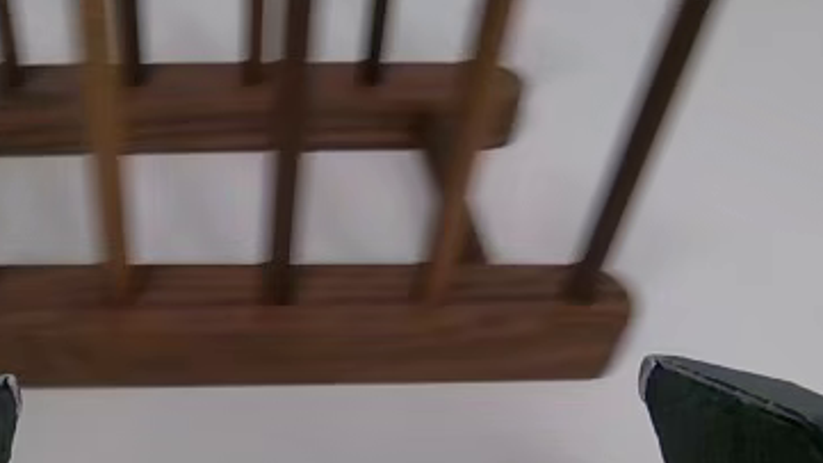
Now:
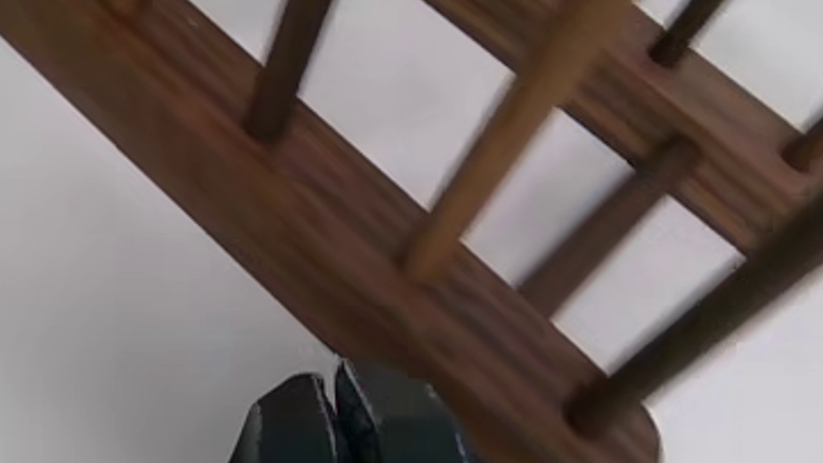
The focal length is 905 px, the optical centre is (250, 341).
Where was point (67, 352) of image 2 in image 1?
out of view
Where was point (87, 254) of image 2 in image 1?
out of view
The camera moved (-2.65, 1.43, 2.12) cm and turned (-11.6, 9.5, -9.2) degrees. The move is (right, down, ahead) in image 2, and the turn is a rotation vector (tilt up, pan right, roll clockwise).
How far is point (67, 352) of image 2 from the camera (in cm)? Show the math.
In image 1: out of view, so can't triangulate
Estimated depth ≈ 15.3 cm
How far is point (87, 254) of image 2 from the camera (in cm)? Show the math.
In image 1: out of view, so can't triangulate
Estimated depth ≈ 16.6 cm
